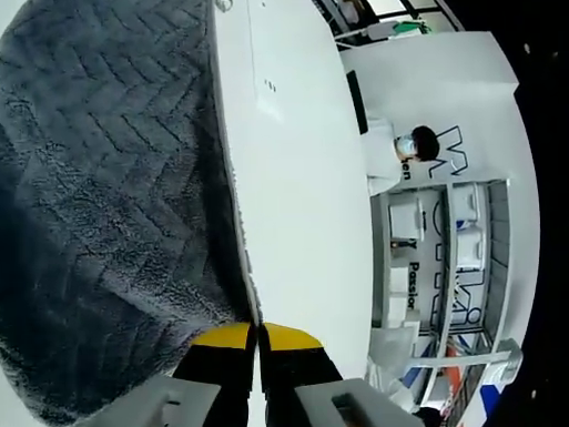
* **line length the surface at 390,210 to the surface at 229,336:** 6.2 feet
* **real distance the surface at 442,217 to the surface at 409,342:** 3.7 feet
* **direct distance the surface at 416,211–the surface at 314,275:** 5.4 feet
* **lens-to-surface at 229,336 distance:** 0.3 feet
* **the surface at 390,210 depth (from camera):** 5.8 feet
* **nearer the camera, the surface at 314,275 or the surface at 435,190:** The surface at 314,275
